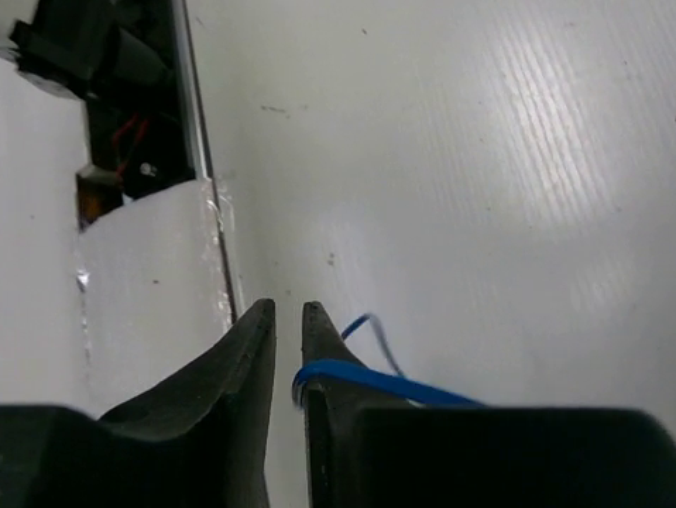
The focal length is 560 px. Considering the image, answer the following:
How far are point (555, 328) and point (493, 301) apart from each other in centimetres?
3.8

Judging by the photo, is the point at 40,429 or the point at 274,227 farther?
the point at 274,227

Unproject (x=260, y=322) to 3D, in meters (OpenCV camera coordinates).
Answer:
(-0.017, 0.015, 0.124)

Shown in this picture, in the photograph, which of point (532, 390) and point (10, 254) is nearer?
point (532, 390)

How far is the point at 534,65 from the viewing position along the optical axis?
35.0cm

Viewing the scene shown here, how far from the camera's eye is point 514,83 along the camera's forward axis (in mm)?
353

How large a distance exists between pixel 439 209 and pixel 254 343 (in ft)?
0.881

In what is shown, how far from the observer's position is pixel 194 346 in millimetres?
418

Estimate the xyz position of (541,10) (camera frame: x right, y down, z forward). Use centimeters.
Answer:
(12.9, -15.4, 35.2)

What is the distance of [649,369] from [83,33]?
1.311ft

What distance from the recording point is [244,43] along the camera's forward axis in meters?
0.442

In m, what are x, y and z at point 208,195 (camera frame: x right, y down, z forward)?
(-0.103, -0.046, 0.432)

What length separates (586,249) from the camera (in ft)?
1.068

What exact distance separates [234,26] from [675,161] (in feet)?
1.091

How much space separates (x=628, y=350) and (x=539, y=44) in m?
0.191

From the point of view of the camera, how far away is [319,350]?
10.7 centimetres

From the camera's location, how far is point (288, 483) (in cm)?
37.8

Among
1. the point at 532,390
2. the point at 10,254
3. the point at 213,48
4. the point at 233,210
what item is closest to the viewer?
the point at 532,390

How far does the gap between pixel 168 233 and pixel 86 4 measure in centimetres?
17.5

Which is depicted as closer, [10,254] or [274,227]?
[274,227]

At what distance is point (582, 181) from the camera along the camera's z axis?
0.331 m

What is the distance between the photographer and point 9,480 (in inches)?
1.20

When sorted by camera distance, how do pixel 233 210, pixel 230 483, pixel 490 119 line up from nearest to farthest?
pixel 230 483 < pixel 490 119 < pixel 233 210
